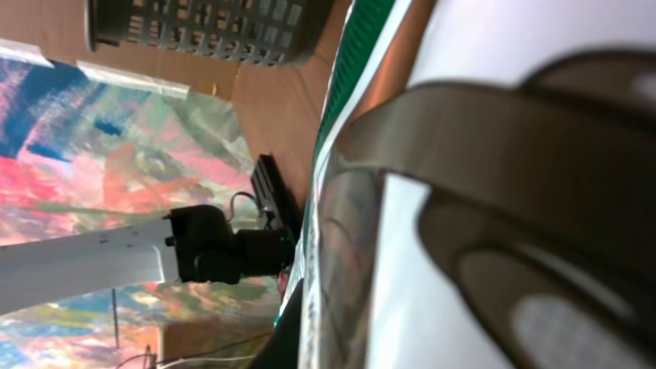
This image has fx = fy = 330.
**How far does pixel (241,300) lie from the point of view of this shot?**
1512 mm

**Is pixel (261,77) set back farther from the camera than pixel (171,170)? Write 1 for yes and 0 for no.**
0

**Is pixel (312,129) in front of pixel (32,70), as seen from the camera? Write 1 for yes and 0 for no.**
1

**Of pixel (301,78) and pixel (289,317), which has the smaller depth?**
pixel (289,317)

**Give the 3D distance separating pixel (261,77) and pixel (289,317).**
685 mm

